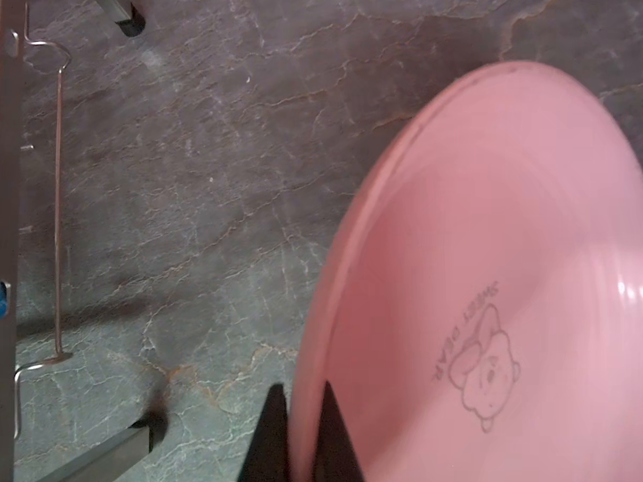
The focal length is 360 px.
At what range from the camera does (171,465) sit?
0.193m

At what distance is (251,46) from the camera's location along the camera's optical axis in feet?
0.701

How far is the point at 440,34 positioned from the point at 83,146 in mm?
229

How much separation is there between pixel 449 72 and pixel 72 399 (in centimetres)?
27.5

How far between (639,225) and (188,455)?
0.766 feet

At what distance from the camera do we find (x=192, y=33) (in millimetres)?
215

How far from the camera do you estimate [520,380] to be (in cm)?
15.7

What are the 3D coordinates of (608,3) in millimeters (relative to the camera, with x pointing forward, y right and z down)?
(209, 165, -130)

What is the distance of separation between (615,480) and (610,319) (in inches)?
2.40

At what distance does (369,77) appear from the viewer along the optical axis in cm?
20.9

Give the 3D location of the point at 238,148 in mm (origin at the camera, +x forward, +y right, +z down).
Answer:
(208, -50, -52)

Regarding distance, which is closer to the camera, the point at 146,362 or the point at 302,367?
the point at 302,367

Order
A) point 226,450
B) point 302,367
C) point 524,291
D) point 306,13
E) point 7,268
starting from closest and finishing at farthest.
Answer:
point 302,367, point 7,268, point 524,291, point 226,450, point 306,13

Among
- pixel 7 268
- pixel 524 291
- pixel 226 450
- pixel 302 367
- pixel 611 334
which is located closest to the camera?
pixel 302 367

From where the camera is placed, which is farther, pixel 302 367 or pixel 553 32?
pixel 553 32

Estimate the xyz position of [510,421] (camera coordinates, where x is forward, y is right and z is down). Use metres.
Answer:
(0.156, 0.074, 0.066)

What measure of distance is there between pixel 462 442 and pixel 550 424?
0.157 feet

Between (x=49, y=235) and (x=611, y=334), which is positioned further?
(x=49, y=235)

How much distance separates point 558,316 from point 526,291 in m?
0.023

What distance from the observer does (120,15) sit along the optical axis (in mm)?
200

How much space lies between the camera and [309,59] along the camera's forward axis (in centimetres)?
21.1

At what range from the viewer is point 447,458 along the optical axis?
139mm

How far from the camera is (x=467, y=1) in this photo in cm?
21.2
